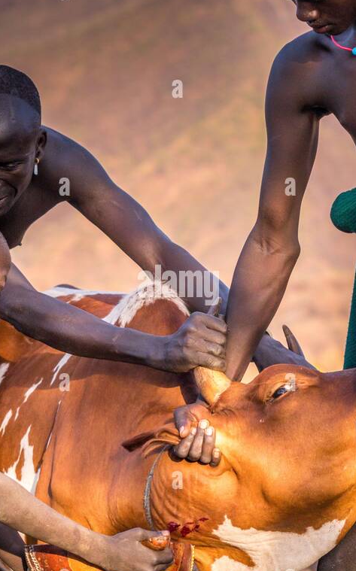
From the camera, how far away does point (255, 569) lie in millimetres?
3347

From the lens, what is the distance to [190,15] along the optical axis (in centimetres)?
3055

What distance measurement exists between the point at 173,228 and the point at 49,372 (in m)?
18.9

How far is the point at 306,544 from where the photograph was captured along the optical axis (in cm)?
323

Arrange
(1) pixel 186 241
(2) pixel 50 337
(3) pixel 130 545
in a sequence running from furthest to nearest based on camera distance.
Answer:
1. (1) pixel 186 241
2. (2) pixel 50 337
3. (3) pixel 130 545

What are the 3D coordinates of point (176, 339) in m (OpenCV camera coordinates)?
(0.00, 0.15, 3.36)

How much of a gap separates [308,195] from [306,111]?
20039 millimetres

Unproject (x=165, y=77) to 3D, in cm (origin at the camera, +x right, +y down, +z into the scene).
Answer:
(-30, -480, 2905)

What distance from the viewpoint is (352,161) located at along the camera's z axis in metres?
23.6

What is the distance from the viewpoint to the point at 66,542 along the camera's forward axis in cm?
311

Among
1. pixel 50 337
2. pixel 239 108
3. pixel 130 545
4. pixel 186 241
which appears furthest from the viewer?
pixel 239 108

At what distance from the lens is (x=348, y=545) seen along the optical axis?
11.4ft

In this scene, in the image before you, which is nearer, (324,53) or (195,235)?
(324,53)

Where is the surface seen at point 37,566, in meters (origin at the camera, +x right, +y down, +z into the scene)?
(-0.36, 0.72, 3.20)

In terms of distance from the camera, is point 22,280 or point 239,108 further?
point 239,108

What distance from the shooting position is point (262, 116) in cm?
2611

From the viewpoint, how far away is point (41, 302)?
373 cm

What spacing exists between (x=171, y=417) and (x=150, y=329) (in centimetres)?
49

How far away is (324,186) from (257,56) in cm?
625

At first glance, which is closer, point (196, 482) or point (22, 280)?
point (196, 482)

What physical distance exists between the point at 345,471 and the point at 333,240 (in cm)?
1889

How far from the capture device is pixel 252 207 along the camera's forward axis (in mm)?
23362

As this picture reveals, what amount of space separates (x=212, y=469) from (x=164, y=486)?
0.15 m
